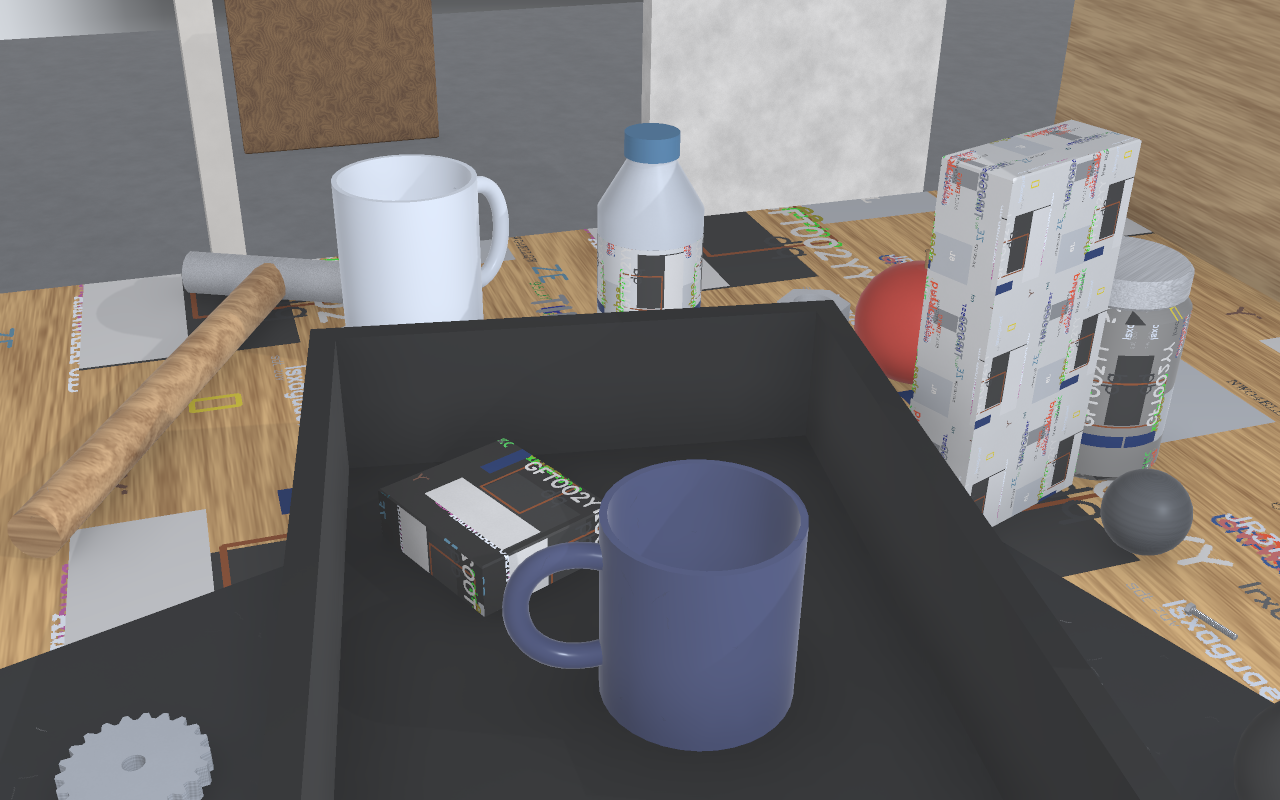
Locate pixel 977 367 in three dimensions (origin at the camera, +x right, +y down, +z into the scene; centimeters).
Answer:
(14.6, -1.4, 57.7)

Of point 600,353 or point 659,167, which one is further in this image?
point 659,167

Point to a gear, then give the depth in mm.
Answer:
(138, 762), 484 mm

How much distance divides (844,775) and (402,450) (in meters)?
0.29

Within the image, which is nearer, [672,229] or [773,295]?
[672,229]

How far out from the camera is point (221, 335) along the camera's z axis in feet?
2.47

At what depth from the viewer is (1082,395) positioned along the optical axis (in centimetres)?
63.9

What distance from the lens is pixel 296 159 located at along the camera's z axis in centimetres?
340.1

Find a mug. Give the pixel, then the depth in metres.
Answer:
(684, 624), 0.469 metres

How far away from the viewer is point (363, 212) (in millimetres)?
718

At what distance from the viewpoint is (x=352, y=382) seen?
645 millimetres

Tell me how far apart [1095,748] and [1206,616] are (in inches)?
7.74

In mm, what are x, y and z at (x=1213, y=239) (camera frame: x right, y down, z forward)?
(394, -110, 918)

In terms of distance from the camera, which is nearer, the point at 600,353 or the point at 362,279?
the point at 600,353

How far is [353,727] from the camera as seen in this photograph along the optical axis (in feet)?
1.66

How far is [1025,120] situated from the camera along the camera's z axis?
3797mm

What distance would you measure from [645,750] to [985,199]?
0.851 ft

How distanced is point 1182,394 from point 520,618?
446 millimetres

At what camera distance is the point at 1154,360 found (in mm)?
636
